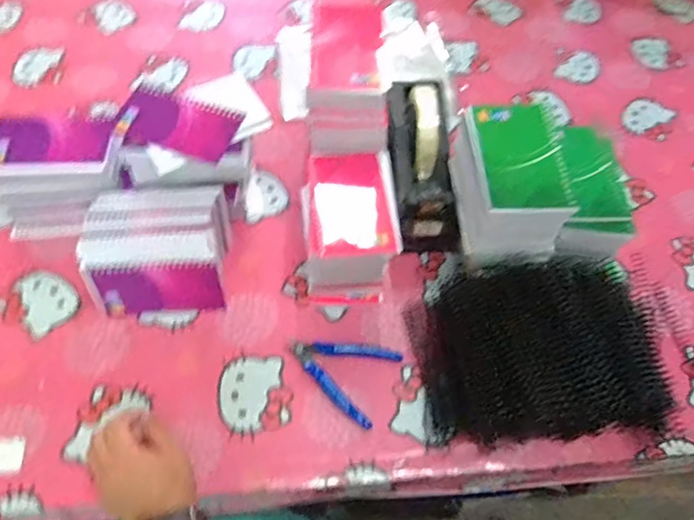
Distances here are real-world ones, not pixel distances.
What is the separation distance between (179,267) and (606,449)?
18.47 inches

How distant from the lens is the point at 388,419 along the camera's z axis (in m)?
0.550

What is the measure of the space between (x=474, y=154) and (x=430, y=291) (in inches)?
6.66

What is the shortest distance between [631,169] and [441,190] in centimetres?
34.0

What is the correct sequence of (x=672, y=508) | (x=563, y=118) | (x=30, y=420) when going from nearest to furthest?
(x=30, y=420) → (x=563, y=118) → (x=672, y=508)

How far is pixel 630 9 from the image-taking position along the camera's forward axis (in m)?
0.906

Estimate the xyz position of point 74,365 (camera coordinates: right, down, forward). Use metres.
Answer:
(-0.287, 0.111, 0.567)

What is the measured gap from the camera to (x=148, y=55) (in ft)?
2.691

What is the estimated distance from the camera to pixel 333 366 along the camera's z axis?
57.0 cm

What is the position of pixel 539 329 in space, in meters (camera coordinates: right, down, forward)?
(0.209, 0.076, 0.582)

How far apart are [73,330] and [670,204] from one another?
2.478 ft

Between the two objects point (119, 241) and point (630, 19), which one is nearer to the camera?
point (119, 241)

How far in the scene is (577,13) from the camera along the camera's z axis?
92.4 cm

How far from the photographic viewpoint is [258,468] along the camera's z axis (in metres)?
0.523

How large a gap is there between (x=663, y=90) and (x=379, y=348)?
23.59 inches

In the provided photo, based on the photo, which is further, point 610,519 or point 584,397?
point 610,519

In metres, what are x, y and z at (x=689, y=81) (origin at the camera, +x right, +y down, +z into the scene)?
(0.508, -0.265, 0.797)

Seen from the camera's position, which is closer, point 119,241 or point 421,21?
point 119,241

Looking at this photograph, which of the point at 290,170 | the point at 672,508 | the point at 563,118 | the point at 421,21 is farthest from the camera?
the point at 672,508

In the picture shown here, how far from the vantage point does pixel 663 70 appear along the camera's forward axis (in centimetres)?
84.5

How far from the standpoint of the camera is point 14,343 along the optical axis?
573mm

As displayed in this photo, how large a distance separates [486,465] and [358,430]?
13.1 cm

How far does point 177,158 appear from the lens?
563mm
